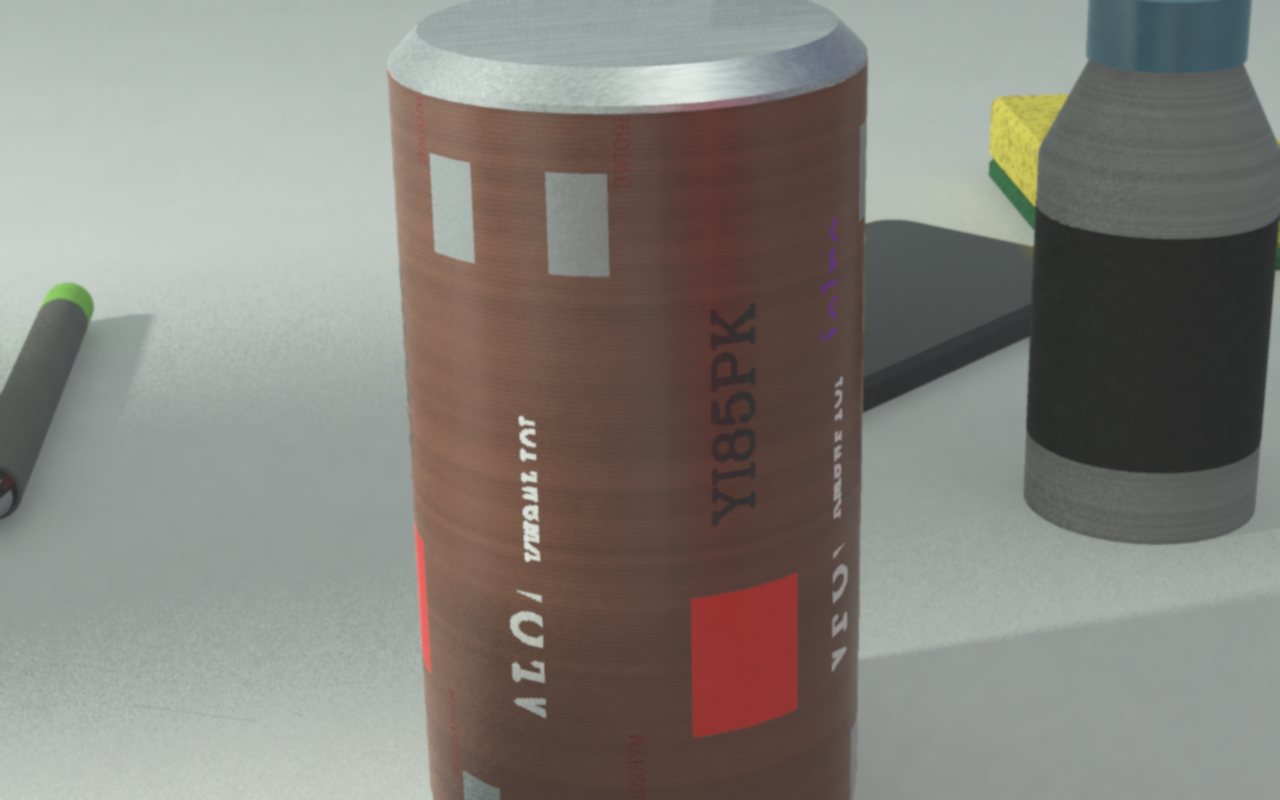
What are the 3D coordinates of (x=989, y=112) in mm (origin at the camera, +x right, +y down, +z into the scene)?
(120, -99, 775)

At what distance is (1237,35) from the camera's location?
1.363ft

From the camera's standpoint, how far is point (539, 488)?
301mm

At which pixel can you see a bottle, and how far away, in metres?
[1153,280], 0.419 metres

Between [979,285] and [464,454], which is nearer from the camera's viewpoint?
[464,454]

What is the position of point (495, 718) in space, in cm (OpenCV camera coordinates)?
(-2.0, 4.5, 31.9)

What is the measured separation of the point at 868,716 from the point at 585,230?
125 mm

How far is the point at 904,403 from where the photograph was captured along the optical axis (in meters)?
0.513

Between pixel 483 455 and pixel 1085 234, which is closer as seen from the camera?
pixel 483 455

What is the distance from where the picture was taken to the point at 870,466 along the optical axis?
0.478 meters

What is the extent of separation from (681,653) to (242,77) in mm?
587

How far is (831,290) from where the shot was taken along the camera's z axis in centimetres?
30.3

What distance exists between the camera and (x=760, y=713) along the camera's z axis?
316mm

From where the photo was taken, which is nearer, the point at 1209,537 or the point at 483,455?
the point at 483,455

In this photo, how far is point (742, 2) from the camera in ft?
1.056

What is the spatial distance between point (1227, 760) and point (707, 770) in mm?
96

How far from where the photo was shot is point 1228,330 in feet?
1.394

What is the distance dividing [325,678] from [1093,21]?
0.186 meters
